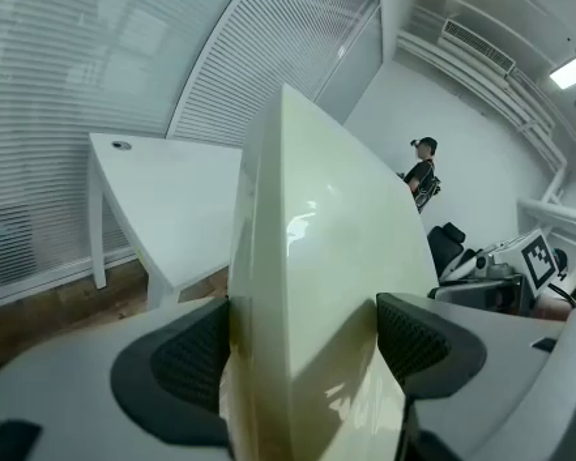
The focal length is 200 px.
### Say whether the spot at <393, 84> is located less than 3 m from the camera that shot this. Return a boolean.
True

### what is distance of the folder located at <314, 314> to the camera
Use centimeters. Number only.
10

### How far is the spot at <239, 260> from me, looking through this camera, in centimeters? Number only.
11

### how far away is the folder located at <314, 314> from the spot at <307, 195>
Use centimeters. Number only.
7

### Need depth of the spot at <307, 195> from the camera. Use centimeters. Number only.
11

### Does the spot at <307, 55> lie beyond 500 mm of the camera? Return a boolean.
True

